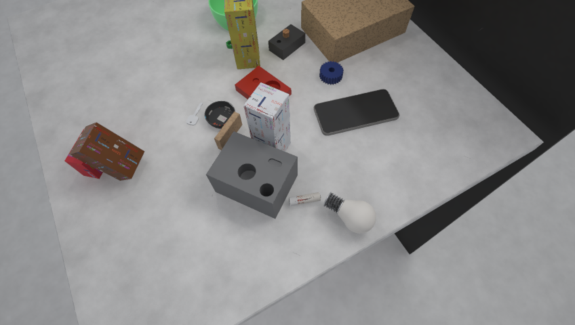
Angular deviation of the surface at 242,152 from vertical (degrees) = 90
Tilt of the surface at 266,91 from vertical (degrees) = 90
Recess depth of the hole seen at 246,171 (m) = 0.024
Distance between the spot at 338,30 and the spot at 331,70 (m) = 0.073
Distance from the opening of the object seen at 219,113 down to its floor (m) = 0.013
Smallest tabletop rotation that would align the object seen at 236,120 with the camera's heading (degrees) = 32
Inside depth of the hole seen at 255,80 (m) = 0.004
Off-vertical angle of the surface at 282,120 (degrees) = 0
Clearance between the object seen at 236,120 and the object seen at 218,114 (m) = 0.004
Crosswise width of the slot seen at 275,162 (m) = 0.010
